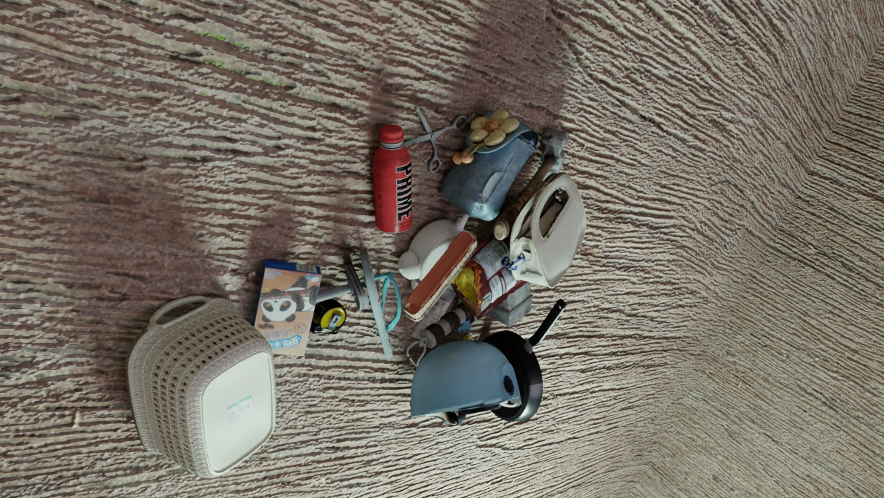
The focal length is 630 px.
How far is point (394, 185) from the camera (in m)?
0.995
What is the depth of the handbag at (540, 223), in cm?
116.4
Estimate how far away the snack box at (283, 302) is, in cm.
99.4
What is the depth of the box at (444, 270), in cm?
109.8
